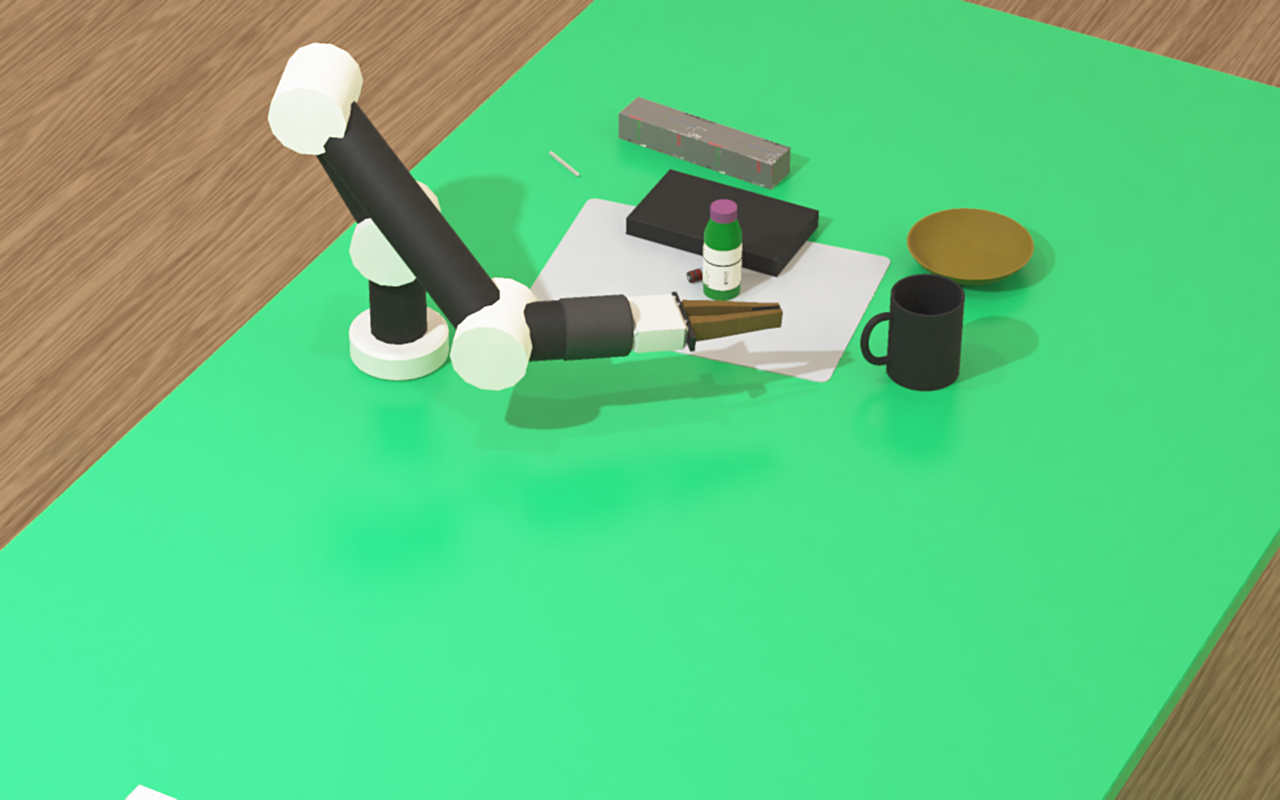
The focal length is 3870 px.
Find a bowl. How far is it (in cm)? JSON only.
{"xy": [970, 245], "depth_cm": 450.5}
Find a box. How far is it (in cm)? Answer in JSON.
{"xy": [704, 143], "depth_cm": 461.9}
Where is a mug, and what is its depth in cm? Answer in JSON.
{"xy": [921, 332], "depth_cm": 423.4}
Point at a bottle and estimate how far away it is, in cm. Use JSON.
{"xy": [722, 252], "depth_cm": 437.4}
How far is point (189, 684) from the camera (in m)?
3.87
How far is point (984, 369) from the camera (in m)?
4.32
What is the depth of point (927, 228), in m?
4.50
